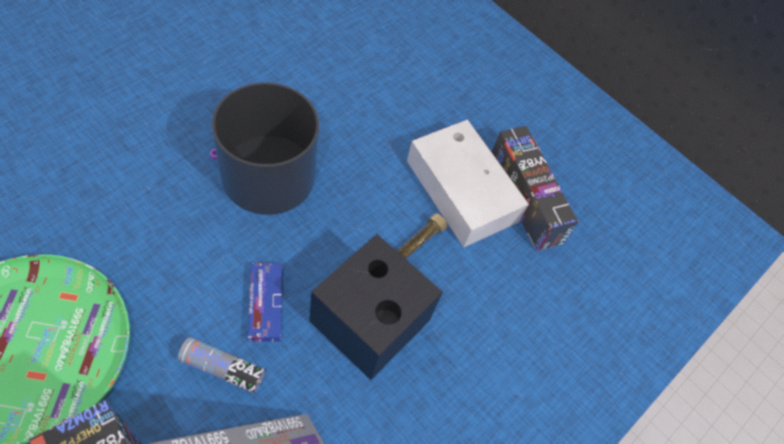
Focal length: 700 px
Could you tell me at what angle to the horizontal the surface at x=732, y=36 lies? 90°
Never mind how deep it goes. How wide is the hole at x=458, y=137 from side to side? 12mm
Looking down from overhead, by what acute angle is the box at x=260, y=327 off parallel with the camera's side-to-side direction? 86°
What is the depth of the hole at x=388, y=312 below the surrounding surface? 21mm
